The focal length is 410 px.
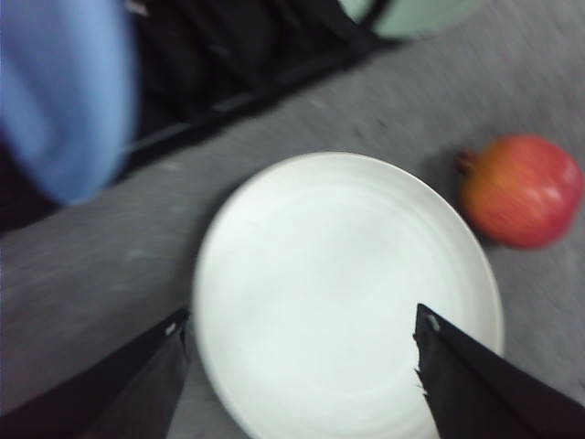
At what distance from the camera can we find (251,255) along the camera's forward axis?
28.4 centimetres

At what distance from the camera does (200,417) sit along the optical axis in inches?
9.98

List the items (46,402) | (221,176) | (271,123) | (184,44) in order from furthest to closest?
1. (271,123)
2. (221,176)
3. (184,44)
4. (46,402)

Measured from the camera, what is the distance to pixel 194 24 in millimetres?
243

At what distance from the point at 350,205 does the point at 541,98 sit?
0.771 ft

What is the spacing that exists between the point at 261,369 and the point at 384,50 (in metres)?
0.280

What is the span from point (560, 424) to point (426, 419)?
23.4cm

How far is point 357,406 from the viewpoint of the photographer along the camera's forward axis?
273mm

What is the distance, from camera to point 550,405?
0.252 feet

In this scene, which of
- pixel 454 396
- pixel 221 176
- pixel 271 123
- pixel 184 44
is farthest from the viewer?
pixel 271 123

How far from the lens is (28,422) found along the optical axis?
70 mm

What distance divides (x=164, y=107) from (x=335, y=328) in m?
0.191

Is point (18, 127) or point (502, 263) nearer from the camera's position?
point (18, 127)

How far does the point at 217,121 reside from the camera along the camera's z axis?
0.296 meters

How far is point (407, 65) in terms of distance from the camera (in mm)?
374

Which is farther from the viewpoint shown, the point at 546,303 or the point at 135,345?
the point at 546,303

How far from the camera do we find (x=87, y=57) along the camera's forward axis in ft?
0.491

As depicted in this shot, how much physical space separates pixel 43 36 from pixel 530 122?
1.271ft

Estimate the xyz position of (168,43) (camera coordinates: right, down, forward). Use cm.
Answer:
(-9.1, -11.7, 27.8)

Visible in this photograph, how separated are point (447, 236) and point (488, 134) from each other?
11.7cm

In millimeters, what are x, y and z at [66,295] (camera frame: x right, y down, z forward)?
(-145, 47, 255)

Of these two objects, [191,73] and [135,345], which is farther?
[191,73]

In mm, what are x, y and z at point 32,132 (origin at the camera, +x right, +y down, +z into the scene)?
(-162, -52, 248)
